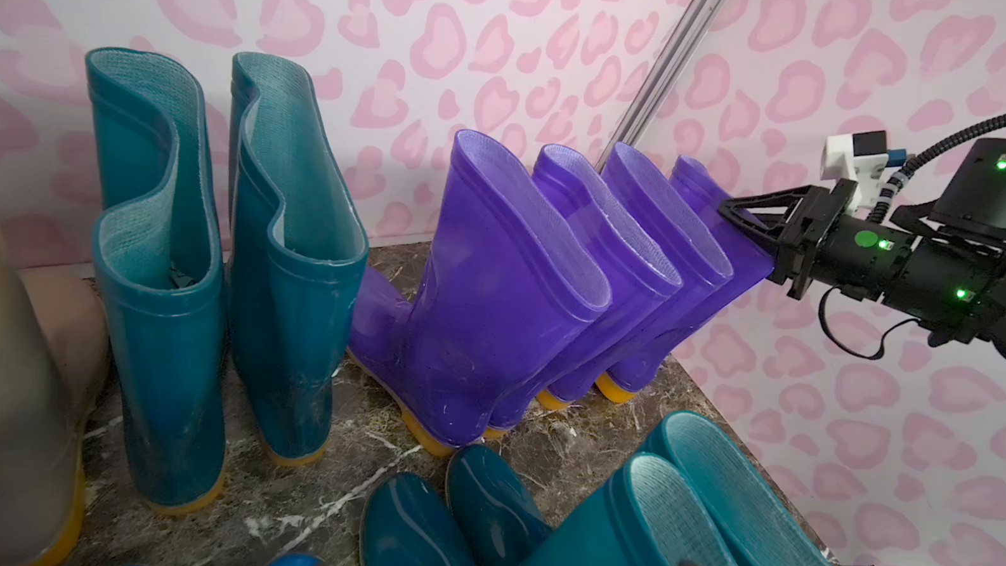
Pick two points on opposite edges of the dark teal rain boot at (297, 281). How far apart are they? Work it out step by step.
Real span: about 28.9 cm
Endpoints: (296, 465), (300, 67)
Span in the image = sqrt((300 - 296)^2 + (465 - 67)^2) = 398 px
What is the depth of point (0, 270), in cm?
19.2
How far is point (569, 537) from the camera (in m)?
0.207
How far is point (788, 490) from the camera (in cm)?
71.3
